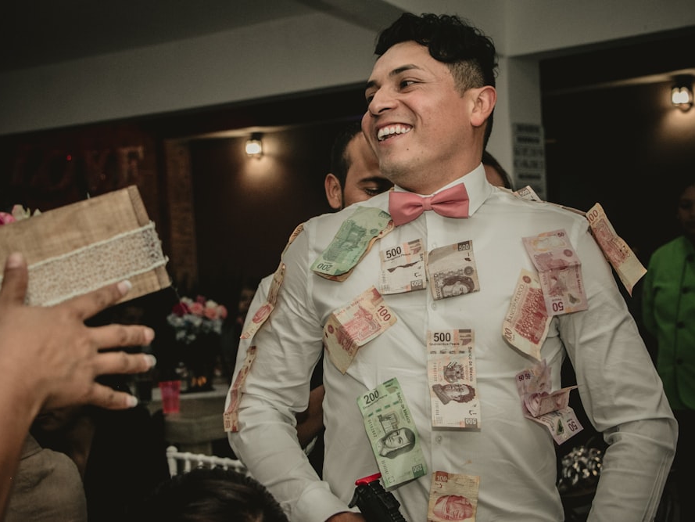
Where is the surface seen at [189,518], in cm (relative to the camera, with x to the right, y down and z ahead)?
(-22, 36, 110)

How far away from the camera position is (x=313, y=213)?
27.1 ft

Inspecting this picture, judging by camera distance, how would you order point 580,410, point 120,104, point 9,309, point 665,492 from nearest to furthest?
point 9,309 → point 665,492 → point 580,410 → point 120,104

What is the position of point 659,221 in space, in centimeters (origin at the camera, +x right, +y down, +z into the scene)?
(292, -37, 733)

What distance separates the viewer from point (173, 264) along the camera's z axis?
831cm

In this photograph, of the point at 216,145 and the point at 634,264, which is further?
the point at 216,145

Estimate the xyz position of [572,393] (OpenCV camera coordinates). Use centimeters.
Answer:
(67, 39, 232)

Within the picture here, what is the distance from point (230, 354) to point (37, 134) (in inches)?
126

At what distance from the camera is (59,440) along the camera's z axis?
1610 mm

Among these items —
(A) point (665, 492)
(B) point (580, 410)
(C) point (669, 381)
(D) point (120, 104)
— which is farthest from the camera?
(D) point (120, 104)

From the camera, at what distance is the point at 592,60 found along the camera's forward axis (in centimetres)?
694

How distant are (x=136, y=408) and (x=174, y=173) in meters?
6.01

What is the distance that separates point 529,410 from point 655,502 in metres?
0.27

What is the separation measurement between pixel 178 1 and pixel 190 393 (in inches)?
96.8

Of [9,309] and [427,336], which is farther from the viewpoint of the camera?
[427,336]

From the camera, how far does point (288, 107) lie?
816 centimetres

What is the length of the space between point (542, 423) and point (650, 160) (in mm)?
6640

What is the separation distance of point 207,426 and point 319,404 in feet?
6.88

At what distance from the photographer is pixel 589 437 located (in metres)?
2.88

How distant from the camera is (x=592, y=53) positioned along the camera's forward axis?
666 centimetres

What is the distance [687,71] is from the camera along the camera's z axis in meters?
7.00

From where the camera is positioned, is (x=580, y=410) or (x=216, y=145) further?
(x=216, y=145)

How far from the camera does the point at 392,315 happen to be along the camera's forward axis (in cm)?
150
